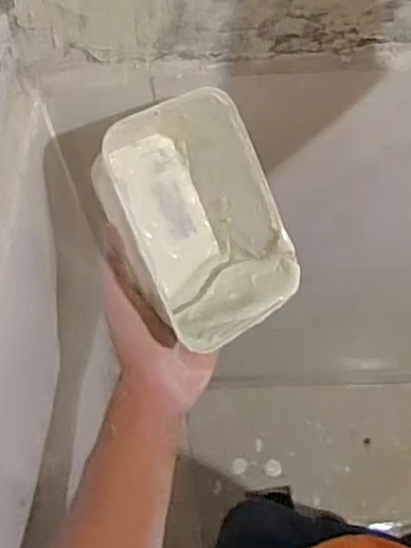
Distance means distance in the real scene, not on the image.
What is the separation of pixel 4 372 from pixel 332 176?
4.456 ft

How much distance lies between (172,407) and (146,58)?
264 mm

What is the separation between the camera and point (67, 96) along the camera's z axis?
0.496 metres

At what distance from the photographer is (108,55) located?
0.468 m

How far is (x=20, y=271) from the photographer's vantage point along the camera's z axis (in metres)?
0.481

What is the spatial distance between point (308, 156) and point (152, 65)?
4.085 feet

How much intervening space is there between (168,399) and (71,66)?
26.2 centimetres

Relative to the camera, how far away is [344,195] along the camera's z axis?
1691 mm

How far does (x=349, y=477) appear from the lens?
1449 millimetres

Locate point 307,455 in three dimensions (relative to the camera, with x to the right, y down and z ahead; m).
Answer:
(0.217, 0.380, 1.447)

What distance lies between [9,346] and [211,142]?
0.215m

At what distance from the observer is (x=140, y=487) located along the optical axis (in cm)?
48.7

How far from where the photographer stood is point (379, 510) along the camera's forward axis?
1.454 metres

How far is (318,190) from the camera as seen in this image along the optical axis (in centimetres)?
171.0

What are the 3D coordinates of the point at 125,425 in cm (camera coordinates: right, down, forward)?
(-5.9, 10.9, 49.1)

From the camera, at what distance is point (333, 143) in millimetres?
1655

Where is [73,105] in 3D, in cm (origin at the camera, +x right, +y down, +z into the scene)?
(-10.5, -13.6, 50.3)
